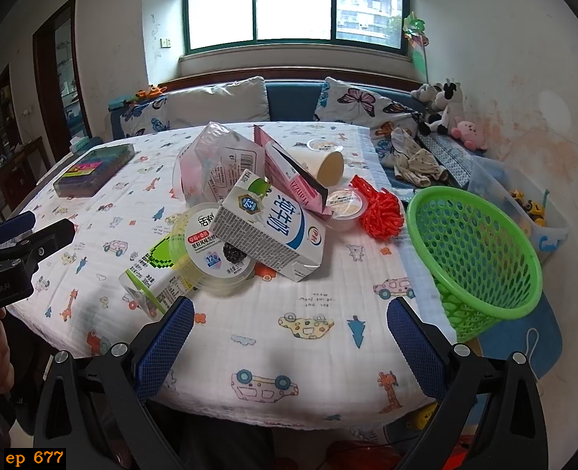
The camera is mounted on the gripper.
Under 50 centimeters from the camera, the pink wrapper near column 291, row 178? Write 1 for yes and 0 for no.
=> 1
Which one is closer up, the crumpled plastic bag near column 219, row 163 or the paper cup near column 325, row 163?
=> The crumpled plastic bag.
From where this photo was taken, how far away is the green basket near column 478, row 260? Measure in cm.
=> 38.0 centimeters.
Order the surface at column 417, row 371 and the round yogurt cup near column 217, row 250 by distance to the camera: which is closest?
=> The surface at column 417, row 371.
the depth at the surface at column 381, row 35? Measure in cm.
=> 145.7 centimeters.
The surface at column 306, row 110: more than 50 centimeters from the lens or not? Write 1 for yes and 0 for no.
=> 1
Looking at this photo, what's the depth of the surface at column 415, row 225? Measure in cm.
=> 28.8 centimeters.
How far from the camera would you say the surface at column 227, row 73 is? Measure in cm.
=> 141.1 centimeters.
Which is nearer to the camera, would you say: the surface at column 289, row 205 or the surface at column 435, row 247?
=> The surface at column 289, row 205.
